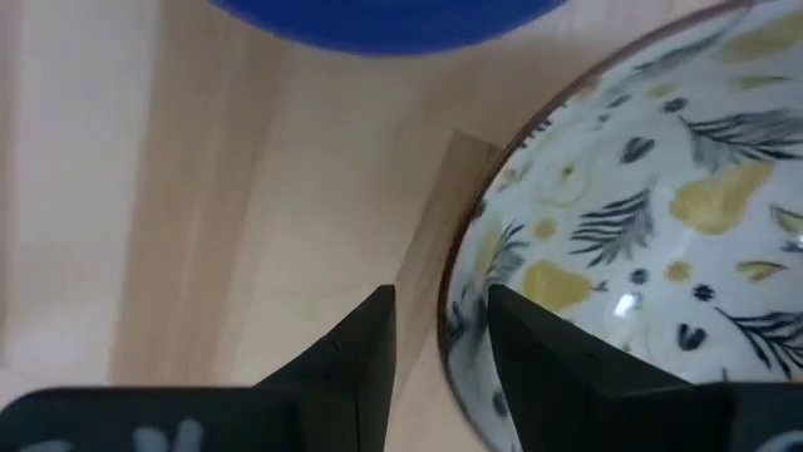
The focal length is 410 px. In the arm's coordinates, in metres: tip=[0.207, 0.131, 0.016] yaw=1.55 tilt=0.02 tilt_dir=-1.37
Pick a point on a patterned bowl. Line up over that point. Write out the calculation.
Patterned bowl: pixel (634, 221)
Going straight down, the gripper lands at: (436, 250)
Offset right in the picture ≈ 0.062 m
Offset up in the picture ≈ 0.012 m
Picture right, in the arm's axes = (cos(yaw), sin(yaw)) = (cos(1.55), sin(1.55)) = (0.021, 1.000)
Picture up, in the arm's axes = (-sin(yaw), cos(yaw)) = (-1.000, 0.021)
Move = offset right × picture right + offset up × picture up = 0.062 × (0.021, 1.000) + 0.012 × (-1.000, 0.021) = (-0.011, 0.062) m
Target = tip + move = (0.207, 0.131) + (-0.011, 0.062) = (0.196, 0.193) m
Length of the move = √((-0.011)² + 0.062²) = 0.063 m
Lined up to begin with (within 0.02 m)? 0.063 ≥ 0.02, so no
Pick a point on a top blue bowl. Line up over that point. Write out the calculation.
Top blue bowl: pixel (369, 35)
Going straight down, the gripper lands at: (436, 250)
Offset right in the picture ≈ -0.016 m
Offset up in the picture ≈ 0.063 m
Picture right, in the arm's axes = (cos(yaw), sin(yaw)) = (cos(1.55), sin(1.55)) = (0.021, 1.000)
Picture up, in the arm's axes = (-sin(yaw), cos(yaw)) = (-1.000, 0.021)
Move = offset right × picture right + offset up × picture up = -0.016 × (0.021, 1.000) + 0.063 × (-1.000, 0.021) = (-0.063, -0.015) m
Target = tip + move = (0.207, 0.131) + (-0.063, -0.015) = (0.144, 0.116) m
Length of the move = √((-0.063)² + (-0.015)²) = 0.065 m
Lined up to begin with (within 0.02 m)? 0.065 ≥ 0.02, so no
